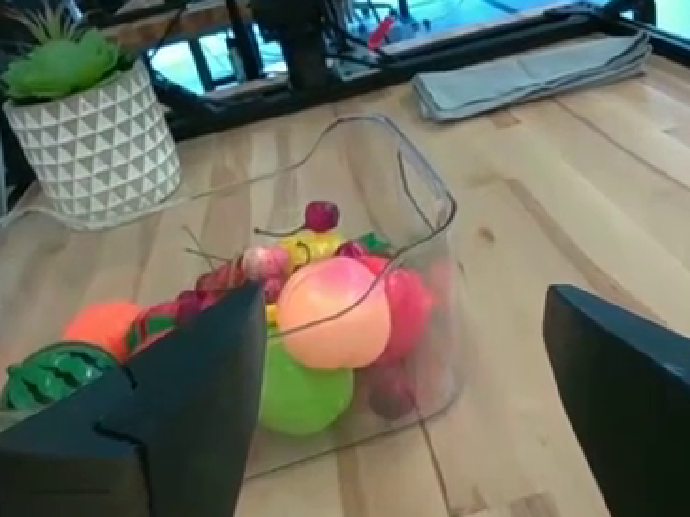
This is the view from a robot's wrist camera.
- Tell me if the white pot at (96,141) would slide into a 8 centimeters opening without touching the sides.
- No
